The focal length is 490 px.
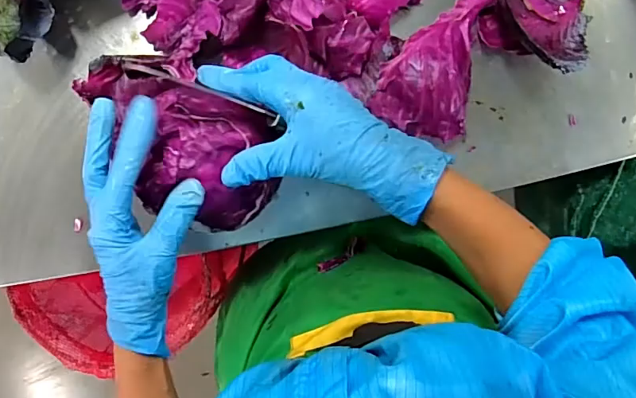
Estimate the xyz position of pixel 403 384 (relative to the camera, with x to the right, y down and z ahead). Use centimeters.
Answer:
(4.7, 9.1, 23.4)

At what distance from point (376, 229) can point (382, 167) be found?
19.4 centimetres

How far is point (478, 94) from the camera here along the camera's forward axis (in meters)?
0.46

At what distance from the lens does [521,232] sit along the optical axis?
33.7 centimetres

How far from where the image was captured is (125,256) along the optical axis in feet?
1.07

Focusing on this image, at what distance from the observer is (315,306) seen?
434mm

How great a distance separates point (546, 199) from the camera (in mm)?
1170

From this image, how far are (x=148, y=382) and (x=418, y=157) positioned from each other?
0.26 metres

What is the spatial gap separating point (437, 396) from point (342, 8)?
0.33 meters

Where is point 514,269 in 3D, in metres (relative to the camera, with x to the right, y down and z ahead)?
(0.145, 0.048, 0.334)

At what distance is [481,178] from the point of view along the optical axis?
18.50 inches

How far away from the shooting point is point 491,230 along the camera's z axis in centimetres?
33.6

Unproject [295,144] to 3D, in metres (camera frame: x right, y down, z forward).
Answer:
(-0.015, -0.037, 0.334)

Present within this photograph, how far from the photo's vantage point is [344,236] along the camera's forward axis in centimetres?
54.1

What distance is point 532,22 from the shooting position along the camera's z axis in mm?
437
